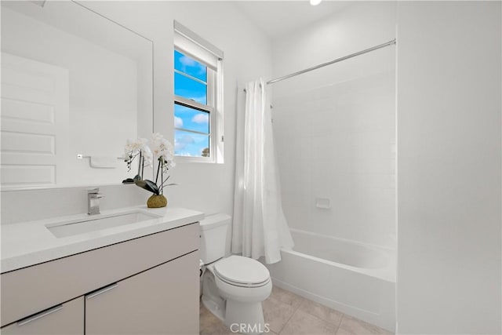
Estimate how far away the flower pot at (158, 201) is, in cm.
132.0
